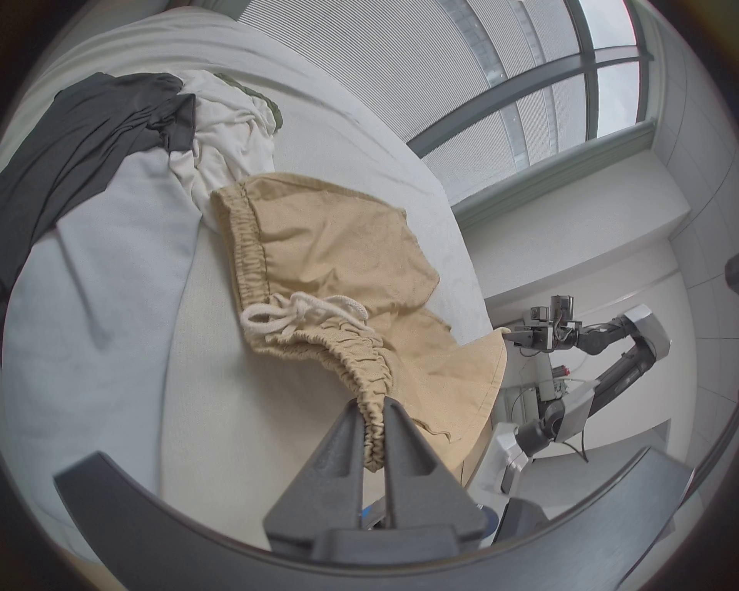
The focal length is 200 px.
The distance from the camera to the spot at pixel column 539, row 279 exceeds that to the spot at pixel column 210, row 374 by 138.0 centimeters.
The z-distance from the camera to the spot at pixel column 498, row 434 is 37.5 centimeters.
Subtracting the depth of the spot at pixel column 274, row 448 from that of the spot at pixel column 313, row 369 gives 6.3 centimeters.
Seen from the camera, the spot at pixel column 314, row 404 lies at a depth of 19.5 centimeters.
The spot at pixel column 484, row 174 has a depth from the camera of 137.7 centimeters.
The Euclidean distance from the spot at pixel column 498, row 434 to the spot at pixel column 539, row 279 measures 178.4 centimeters.
